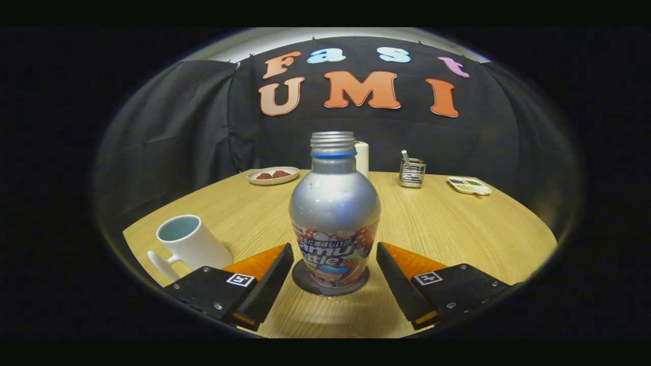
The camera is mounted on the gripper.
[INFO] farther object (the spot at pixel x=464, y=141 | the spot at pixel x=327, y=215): The spot at pixel x=464, y=141
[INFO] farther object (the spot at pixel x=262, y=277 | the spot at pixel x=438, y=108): The spot at pixel x=438, y=108
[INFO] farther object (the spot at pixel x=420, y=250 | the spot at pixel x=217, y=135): The spot at pixel x=217, y=135
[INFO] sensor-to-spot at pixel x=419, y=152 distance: 26.4 in
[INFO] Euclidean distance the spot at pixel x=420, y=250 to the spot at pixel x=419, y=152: 24.2 in
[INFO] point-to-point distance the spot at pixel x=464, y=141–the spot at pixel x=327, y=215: 33.4 in
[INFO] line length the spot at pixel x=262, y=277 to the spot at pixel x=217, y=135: 40.6 in
